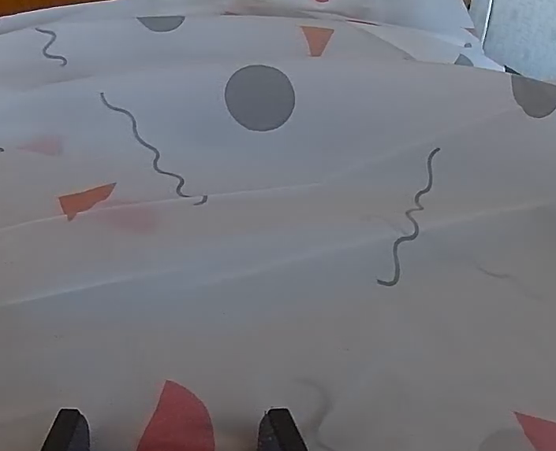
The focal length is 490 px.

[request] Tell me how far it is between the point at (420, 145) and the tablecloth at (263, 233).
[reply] approximately 8.6 cm
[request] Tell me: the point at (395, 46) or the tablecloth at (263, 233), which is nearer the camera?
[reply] the tablecloth at (263, 233)
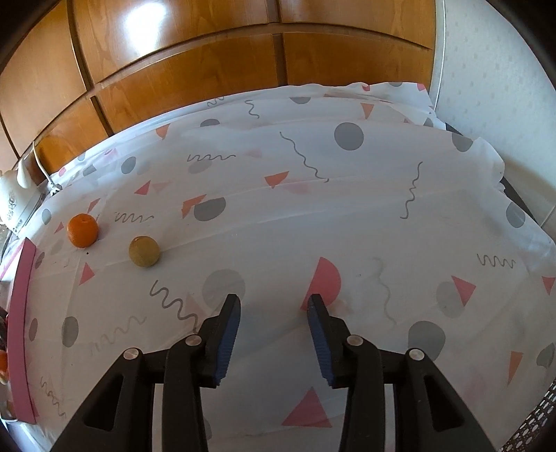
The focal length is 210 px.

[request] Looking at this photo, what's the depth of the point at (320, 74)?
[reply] approximately 31.1 cm
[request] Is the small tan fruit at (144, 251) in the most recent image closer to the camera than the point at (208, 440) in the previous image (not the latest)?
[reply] no
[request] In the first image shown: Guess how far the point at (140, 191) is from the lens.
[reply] approximately 19.3 cm
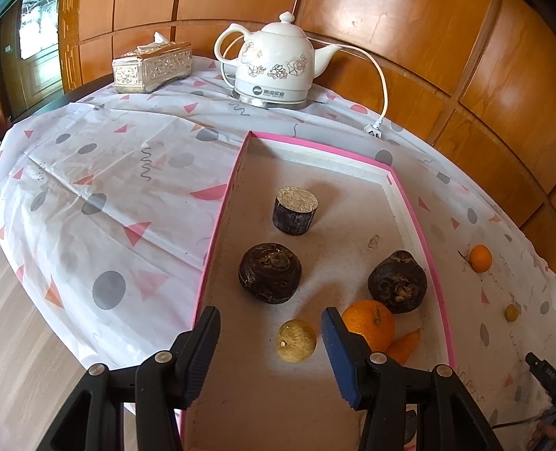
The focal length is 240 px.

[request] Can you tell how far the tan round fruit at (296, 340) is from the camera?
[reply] approximately 11.9 cm
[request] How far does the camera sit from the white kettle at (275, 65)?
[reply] approximately 32.9 cm
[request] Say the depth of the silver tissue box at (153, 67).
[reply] approximately 35.6 cm
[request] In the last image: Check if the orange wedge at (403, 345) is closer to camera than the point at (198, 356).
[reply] no
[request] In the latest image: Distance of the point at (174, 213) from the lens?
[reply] approximately 19.1 cm
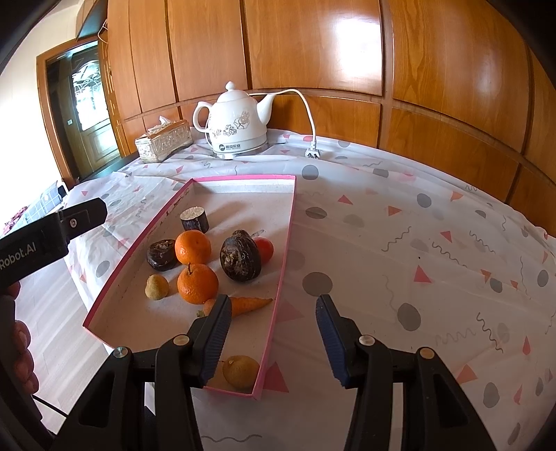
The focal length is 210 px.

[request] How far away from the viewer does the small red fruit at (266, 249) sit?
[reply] approximately 21.5 cm
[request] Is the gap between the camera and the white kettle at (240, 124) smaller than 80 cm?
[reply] yes
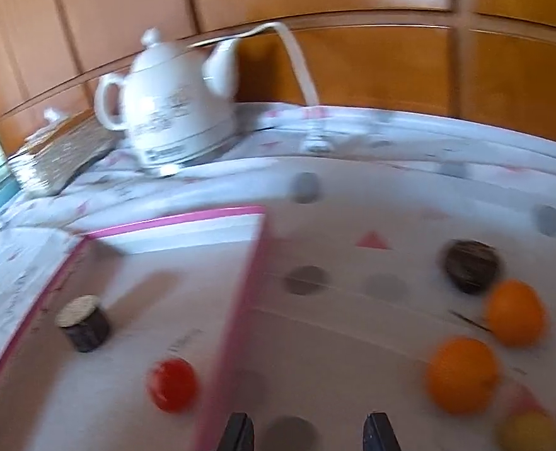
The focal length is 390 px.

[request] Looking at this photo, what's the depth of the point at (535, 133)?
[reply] approximately 36.7 cm
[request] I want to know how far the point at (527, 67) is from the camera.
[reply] approximately 33.6 cm
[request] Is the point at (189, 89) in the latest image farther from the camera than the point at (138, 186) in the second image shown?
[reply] yes
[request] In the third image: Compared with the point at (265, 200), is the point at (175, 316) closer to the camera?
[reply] yes
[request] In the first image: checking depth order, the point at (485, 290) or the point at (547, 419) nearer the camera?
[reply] the point at (547, 419)
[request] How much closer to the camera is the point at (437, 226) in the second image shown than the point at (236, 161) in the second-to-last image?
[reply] 29.8 cm
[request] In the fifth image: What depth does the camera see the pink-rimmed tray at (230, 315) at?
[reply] approximately 20.6 cm
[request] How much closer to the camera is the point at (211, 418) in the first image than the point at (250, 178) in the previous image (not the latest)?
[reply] 21.3 cm
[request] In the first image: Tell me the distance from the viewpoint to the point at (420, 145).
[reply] approximately 20.8 cm
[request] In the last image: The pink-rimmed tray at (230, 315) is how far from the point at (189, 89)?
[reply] approximately 33.8 cm
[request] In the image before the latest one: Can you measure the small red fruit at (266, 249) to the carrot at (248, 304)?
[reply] approximately 6.1 cm
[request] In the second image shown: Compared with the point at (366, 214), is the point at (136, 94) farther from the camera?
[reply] yes
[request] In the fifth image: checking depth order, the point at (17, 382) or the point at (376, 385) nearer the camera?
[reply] the point at (376, 385)
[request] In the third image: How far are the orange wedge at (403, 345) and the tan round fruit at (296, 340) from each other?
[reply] approximately 8.4 cm
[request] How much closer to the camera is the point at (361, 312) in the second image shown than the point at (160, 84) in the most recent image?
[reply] 32.7 cm
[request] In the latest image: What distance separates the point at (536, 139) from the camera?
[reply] approximately 35.6 cm
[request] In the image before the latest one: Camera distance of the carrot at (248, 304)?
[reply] approximately 17.9 cm
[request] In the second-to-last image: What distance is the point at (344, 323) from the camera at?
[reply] approximately 8.7 cm
